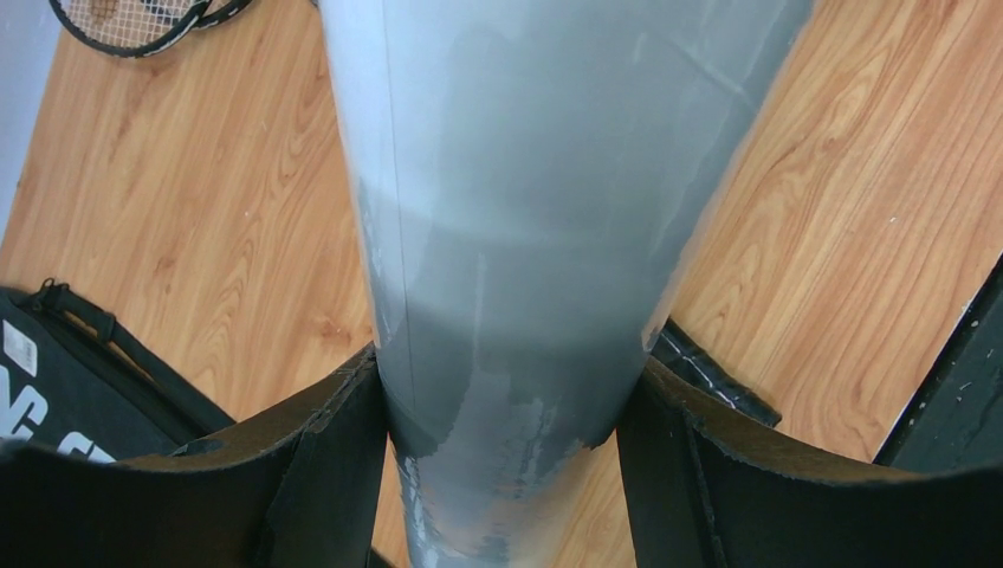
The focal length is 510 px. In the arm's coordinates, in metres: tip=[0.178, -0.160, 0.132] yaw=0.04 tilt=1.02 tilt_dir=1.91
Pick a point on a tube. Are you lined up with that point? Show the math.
Tube: at (544, 117)
Going straight down, the gripper lands at: (610, 338)
Gap right in the picture ≈ 0.042 m (measured in the arm's xy plane; from this camera angle, the point appears left of the landing spot)
Gap up in the picture ≈ 0.032 m
Picture right, in the arm's axes = (cos(yaw), sin(yaw)) = (cos(0.04), sin(0.04)) = (0.999, 0.040)
Picture up, in the arm's axes = (-sin(yaw), cos(yaw)) = (-0.040, 0.999)
Move = gap right × picture right + gap up × picture up = 0.042 × (0.999, 0.040) + 0.032 × (-0.040, 0.999) = (0.041, 0.034) m
Goal = tip + move = (0.178, -0.160) + (0.041, 0.034) = (0.219, -0.126) m
Distance to move = √(0.041² + 0.034²) = 0.053 m
Lined up (within 0.02 m)? 0.053 ≥ 0.02, so no
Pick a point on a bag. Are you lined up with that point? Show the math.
Bag: at (95, 399)
Going straight down, the gripper lands at: (610, 338)
Gap right in the picture ≈ -0.423 m
Gap up in the picture ≈ -0.060 m
Picture right, in the arm's axes = (cos(yaw), sin(yaw)) = (cos(0.04), sin(0.04)) = (0.999, 0.040)
Picture up, in the arm's axes = (-sin(yaw), cos(yaw)) = (-0.040, 0.999)
Move = gap right × picture right + gap up × picture up = -0.423 × (0.999, 0.040) + (-0.060) × (-0.040, 0.999) = (-0.420, -0.077) m
Goal = tip + move = (0.178, -0.160) + (-0.420, -0.077) = (-0.242, -0.237) m
Distance to move = √((-0.420)² + (-0.077)²) = 0.427 m
Lined up (within 0.02 m)? 0.427 ≥ 0.02, so no
